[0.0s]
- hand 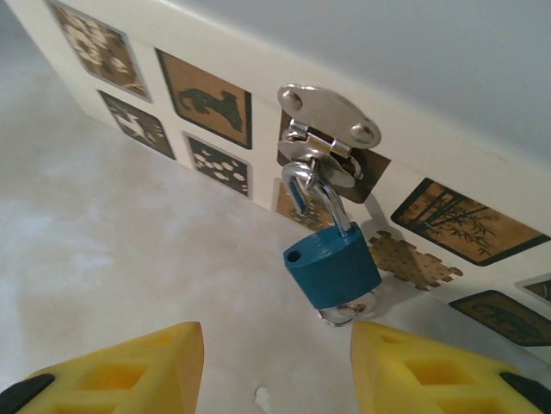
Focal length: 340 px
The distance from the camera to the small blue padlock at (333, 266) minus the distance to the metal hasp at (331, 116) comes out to 1.2 inches.
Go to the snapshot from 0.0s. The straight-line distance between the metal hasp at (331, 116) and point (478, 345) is 4.2 inches.
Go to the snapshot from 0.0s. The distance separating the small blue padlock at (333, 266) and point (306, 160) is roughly 1.3 inches.
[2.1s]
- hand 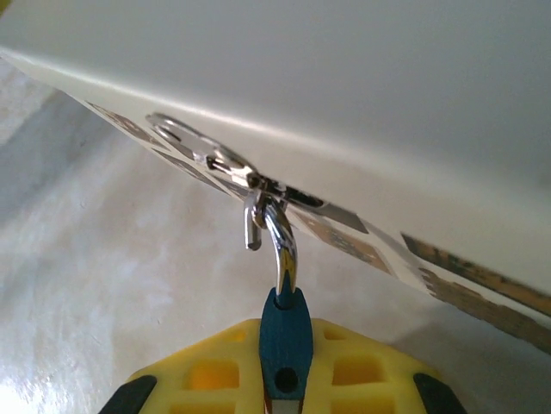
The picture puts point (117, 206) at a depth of 7.3 inches.
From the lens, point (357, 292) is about 4.1 inches away.
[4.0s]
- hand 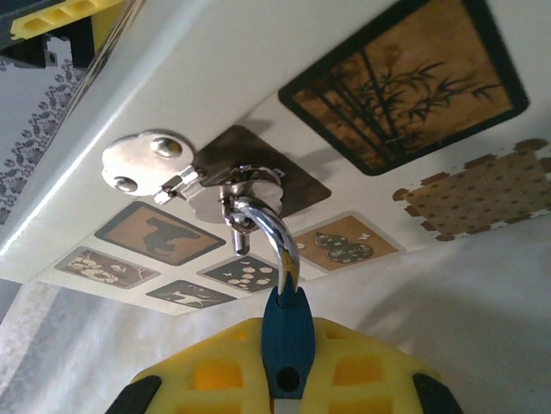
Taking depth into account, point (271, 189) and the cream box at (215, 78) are 1.1 inches apart.
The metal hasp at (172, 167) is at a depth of 2.6 inches.
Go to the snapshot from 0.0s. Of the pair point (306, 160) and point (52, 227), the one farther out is point (52, 227).
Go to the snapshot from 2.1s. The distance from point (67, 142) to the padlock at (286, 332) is 9.7 inches.
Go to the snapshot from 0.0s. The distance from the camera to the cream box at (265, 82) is 2.8 inches.
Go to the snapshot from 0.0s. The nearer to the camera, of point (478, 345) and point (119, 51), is point (119, 51).
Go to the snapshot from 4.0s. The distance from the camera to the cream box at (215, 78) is 2.0 inches.
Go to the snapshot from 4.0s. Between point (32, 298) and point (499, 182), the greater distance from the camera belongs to point (32, 298).
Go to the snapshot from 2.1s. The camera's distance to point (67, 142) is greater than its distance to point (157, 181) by 2.9 inches.
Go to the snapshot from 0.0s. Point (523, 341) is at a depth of 4.6 inches.
